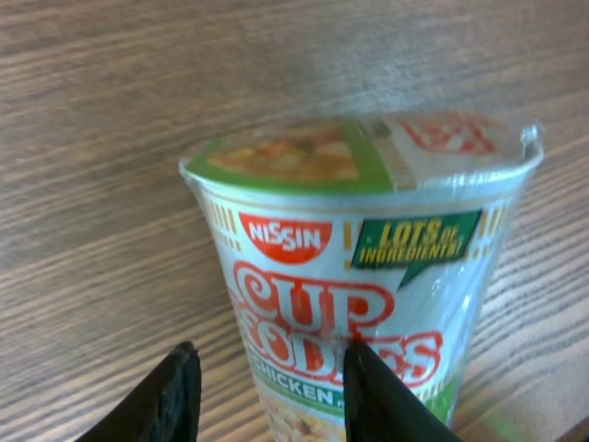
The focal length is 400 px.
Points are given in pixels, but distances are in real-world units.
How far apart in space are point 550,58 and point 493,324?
0.147 metres

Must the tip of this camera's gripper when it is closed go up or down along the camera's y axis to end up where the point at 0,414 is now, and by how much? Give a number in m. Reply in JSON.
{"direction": "down", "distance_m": 0.036}

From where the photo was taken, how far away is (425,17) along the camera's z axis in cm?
17.7

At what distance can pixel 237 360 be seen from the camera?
6.78 inches

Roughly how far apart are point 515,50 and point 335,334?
181 mm

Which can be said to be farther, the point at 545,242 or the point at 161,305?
the point at 545,242

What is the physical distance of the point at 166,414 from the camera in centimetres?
7.8

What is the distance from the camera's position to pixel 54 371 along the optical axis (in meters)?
0.142

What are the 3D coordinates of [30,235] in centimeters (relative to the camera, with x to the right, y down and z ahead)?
(-9.0, 0.5, 13.1)

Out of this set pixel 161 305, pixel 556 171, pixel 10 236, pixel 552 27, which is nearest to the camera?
pixel 10 236

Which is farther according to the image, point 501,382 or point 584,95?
point 501,382

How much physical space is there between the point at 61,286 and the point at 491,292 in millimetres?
213

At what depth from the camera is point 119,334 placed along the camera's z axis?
0.149m

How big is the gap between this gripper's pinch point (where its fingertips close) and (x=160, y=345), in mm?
80

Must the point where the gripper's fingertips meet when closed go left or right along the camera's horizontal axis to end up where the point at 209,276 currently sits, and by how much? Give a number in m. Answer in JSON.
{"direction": "left", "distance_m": 0.029}

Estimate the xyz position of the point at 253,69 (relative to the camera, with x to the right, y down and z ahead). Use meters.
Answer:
(-0.016, -0.058, 0.151)

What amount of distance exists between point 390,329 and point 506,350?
18.5 centimetres

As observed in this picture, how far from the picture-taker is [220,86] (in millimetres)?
147

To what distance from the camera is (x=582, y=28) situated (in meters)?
0.217

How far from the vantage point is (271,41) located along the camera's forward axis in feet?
0.498

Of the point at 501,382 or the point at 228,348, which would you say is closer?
the point at 228,348

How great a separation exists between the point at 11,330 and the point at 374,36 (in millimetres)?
180

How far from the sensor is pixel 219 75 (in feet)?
0.480

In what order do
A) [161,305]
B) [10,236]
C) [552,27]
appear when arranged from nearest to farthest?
[10,236] < [161,305] < [552,27]

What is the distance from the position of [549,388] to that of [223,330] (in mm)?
232

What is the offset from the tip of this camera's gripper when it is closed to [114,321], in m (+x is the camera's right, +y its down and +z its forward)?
(-0.063, 0.004, 0.053)

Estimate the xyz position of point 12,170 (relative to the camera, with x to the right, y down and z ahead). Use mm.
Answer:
(-92, -17, 125)
